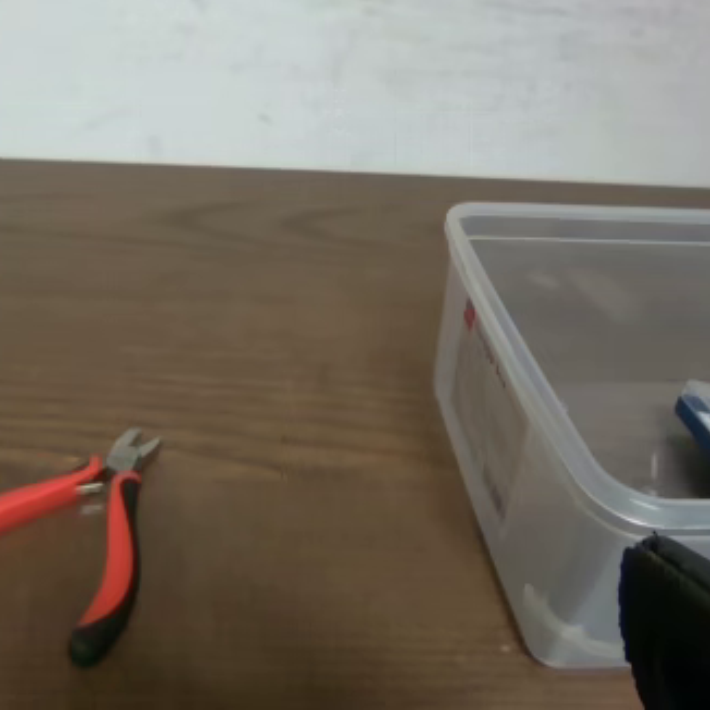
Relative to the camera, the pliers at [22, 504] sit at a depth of 28.5 centimeters.
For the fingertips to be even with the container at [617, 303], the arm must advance 26.0 centimeters.
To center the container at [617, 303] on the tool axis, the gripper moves 17.1 centimeters to the right and 8.1 centimeters down.
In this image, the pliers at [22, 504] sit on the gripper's left.
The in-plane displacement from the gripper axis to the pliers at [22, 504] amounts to 10.6 centimeters to the left and 12.1 centimeters down.
